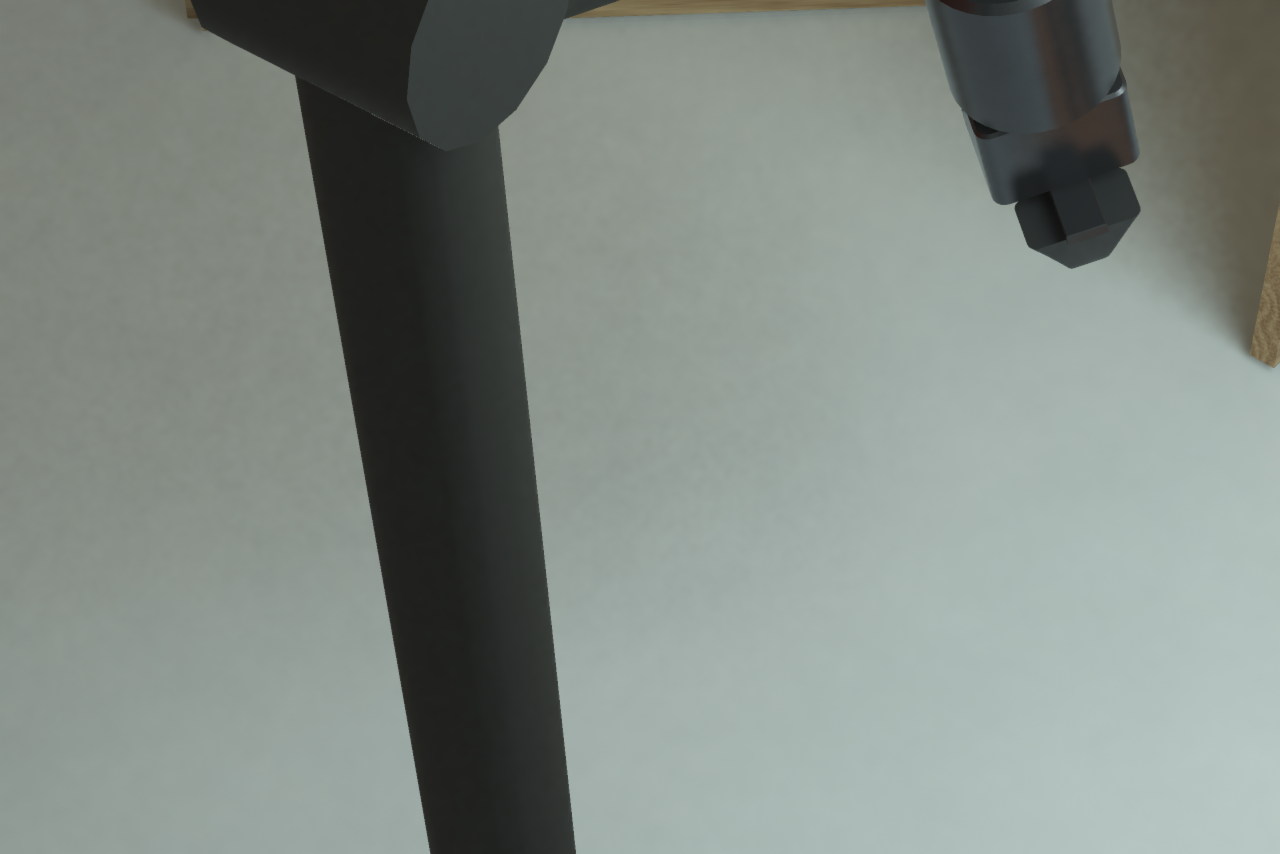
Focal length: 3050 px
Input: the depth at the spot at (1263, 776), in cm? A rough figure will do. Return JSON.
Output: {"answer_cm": 133}
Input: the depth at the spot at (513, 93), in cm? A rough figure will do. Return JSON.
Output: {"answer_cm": 73}
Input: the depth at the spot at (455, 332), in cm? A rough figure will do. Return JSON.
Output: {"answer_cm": 79}
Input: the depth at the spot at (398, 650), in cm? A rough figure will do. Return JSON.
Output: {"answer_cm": 91}
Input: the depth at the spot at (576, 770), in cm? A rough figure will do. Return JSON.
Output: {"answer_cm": 133}
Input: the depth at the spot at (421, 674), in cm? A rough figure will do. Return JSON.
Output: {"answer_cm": 91}
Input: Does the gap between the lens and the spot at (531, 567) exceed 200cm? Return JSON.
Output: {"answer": false}
